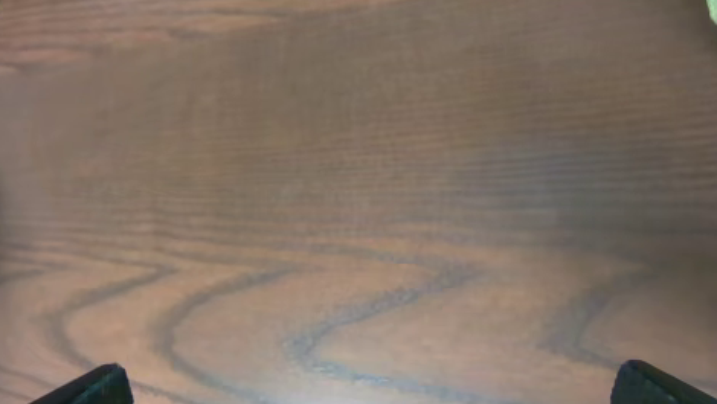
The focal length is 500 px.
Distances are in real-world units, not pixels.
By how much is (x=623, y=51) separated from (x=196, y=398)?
1.013ft

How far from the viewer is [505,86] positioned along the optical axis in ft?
0.922

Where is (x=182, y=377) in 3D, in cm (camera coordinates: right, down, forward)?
(-10.6, 10.6, 29.5)

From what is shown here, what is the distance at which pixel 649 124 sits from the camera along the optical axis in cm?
24.8

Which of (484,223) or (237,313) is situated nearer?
(484,223)

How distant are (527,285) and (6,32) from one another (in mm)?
507

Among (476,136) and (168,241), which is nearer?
(476,136)

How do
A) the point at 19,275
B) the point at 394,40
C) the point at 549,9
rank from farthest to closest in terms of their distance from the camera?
1. the point at 19,275
2. the point at 394,40
3. the point at 549,9

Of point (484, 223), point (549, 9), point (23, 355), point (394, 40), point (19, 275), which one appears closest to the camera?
point (484, 223)

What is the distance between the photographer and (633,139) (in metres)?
0.248

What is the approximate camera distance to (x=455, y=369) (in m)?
0.244

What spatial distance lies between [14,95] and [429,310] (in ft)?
1.334

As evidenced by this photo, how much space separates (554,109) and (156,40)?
30.1 centimetres

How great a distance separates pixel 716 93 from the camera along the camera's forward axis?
24.1 cm

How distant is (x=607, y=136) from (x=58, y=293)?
36.7 cm

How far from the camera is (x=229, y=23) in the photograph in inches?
14.55

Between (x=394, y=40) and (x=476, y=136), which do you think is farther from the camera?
(x=394, y=40)

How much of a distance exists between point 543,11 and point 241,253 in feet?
0.753

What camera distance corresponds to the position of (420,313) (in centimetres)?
25.8

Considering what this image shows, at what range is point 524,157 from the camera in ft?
0.868

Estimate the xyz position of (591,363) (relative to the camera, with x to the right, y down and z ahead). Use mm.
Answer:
(108, 75, 225)

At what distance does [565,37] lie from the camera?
0.277m

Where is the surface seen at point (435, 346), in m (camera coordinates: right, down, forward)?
(0.040, 0.074, 0.251)
